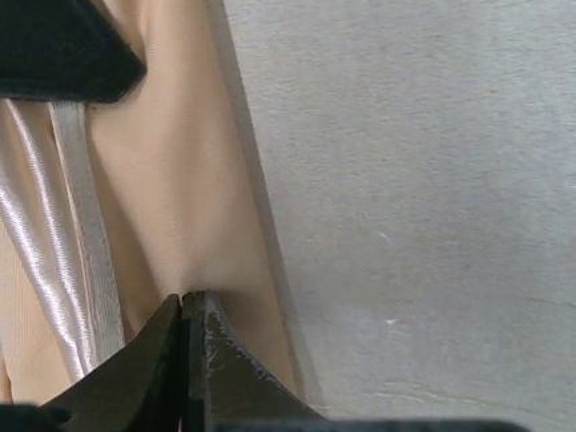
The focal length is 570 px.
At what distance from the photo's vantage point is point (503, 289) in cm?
15.3

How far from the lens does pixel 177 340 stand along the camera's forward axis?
110 millimetres

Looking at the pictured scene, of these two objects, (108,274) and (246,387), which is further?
(108,274)

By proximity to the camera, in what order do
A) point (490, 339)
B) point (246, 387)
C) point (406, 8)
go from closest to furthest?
1. point (246, 387)
2. point (406, 8)
3. point (490, 339)

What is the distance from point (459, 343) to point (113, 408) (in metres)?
0.109

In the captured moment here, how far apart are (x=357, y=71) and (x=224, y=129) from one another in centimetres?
3.6

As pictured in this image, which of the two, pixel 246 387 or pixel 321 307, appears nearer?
pixel 246 387

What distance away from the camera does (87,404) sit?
77 mm

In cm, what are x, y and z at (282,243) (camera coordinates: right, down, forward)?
(-0.2, 0.8, 15.7)

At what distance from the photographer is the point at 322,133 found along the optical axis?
147mm

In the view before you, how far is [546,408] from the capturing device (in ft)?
0.531

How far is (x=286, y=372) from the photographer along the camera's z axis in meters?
0.164

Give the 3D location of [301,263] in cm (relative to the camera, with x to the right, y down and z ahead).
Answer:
(0.3, 1.3, 15.8)

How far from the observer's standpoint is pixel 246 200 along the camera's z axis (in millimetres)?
150

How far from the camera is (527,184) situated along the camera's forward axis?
145mm

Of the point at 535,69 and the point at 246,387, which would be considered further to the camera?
the point at 535,69

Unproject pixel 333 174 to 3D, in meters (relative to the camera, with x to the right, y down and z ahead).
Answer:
(0.011, -0.011, 0.150)

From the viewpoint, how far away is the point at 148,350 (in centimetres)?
10.1

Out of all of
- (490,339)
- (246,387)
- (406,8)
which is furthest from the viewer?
(490,339)

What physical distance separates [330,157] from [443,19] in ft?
0.136

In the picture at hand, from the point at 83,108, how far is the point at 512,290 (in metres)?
0.118

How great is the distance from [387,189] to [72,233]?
0.083 meters
